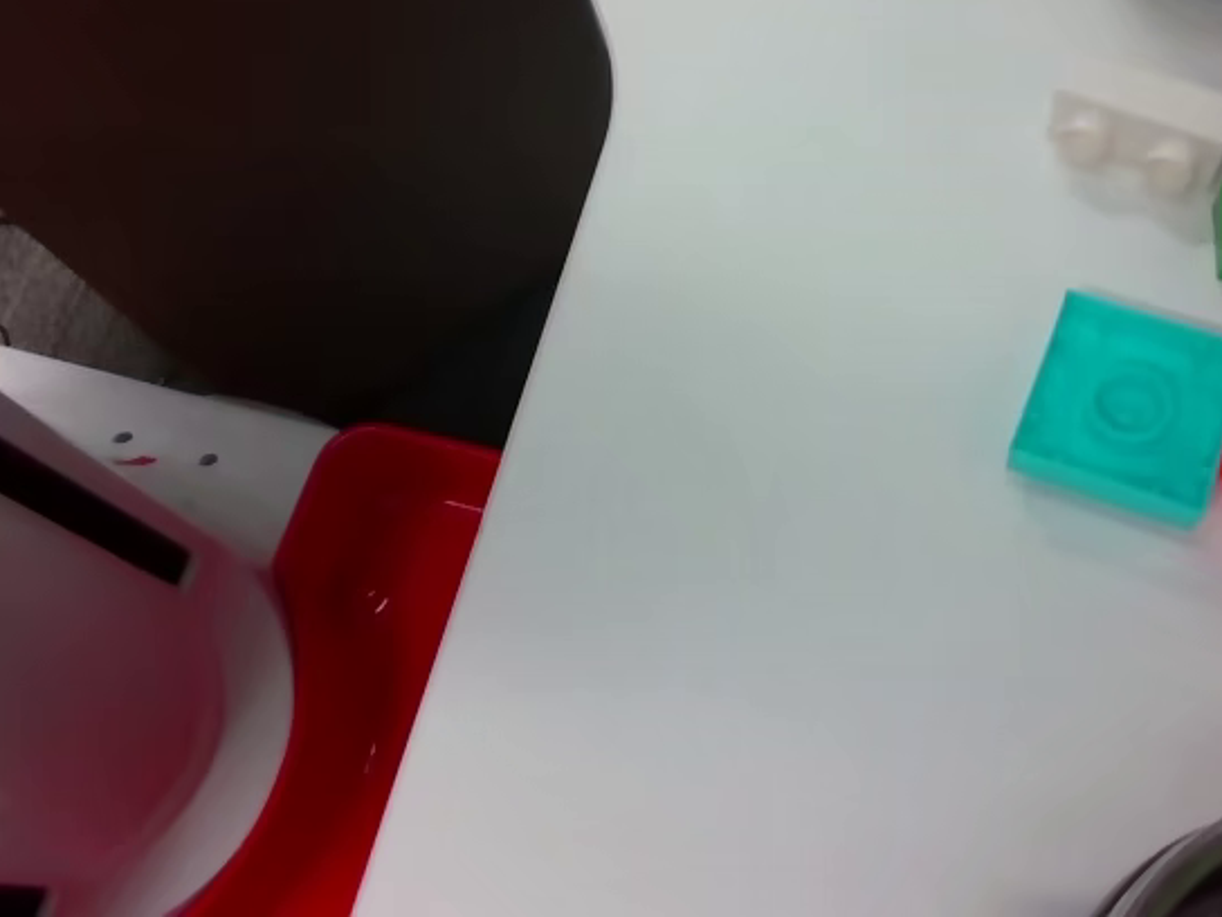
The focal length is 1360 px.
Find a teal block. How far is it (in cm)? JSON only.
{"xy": [1128, 416], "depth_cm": 22.2}
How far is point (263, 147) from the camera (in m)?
0.753
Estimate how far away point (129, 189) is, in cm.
72.6
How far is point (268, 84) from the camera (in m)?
0.719
